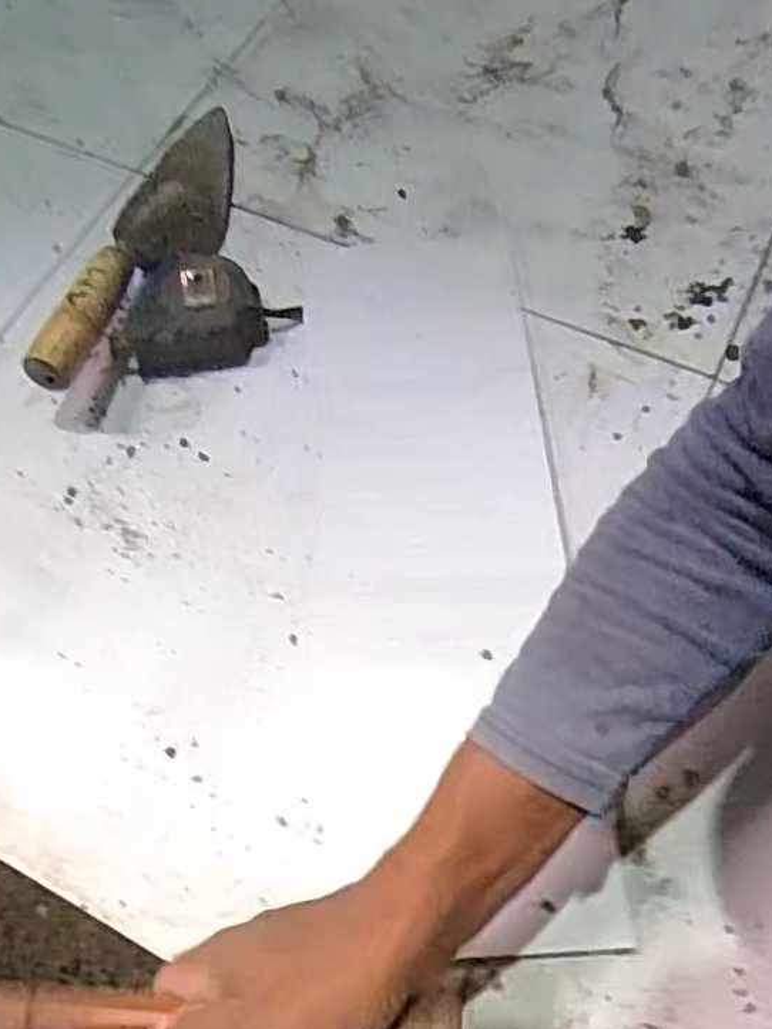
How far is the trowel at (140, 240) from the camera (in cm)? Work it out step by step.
Edges: (233, 136), (35, 384)
Physical span ≈ 24.3 cm
Span in the image = √((233 - 35)² + (384 - 136)²) = 317 px
Focal length ≈ 860 px
Distance from the camera = focal length × physical span / span in the image = 860 × 24.3 / 317 = 65.9 cm
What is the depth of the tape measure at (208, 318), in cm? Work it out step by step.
Edges: (114, 339), (302, 307)
Physical span ≈ 14.1 cm
Span in the image = √((302 - 114)² + (339 - 307)²) = 191 px
Distance from the camera = focal length × physical span / span in the image = 860 × 14.1 / 191 = 63.5 cm
